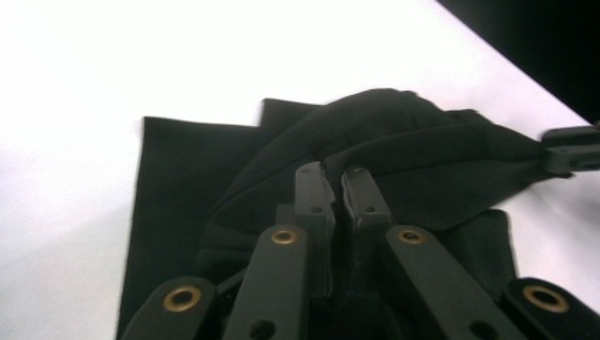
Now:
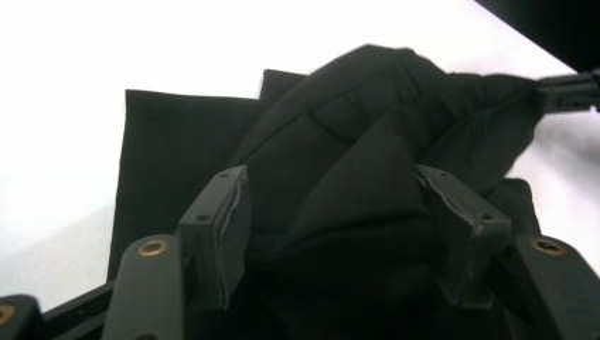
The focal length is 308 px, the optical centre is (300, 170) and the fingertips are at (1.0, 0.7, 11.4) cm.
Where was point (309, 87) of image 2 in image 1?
[314, 123]
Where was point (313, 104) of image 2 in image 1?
[318, 141]
